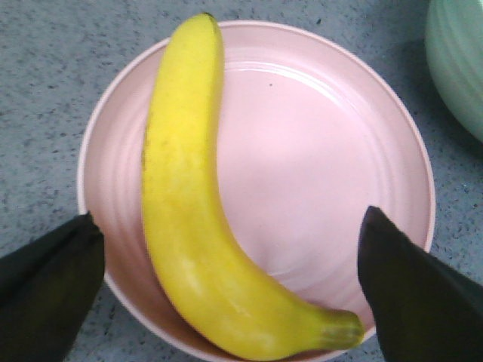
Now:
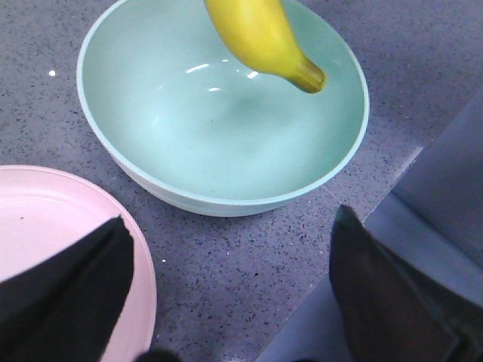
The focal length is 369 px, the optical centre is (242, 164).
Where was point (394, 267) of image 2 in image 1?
on the gripper
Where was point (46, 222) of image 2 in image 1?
[323, 111]
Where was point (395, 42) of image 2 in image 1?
out of view
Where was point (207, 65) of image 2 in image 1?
out of view
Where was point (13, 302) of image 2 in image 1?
on the gripper
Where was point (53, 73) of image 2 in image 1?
out of view
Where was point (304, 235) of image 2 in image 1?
out of view
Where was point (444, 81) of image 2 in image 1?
out of view
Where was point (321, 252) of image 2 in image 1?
out of view
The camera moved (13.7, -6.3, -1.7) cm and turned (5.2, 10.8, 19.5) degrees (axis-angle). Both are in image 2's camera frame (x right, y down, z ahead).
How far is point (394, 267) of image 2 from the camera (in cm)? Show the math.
In image 1: it moves with the camera, so can't triangulate
Depth by eye ≈ 8.5 cm
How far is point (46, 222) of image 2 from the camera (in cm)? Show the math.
In image 1: (323, 111)
Lens distortion: small
Corrected for the turn = (323, 111) rotated by (-5.2, -10.8, -19.5) degrees = (237, 133)
Parallax in x = 237 - 46 = 191 px
Pixels from centre = 237 - 242 = -5 px
Depth = (focal length · move right - pixels from centre · move ahead) / parallax = (369 · 13.7 - (-5) · (-1.7)) / 191 = (5055.3 - 8.5) / 191 = 5046.8 / 191 = 26.4 cm
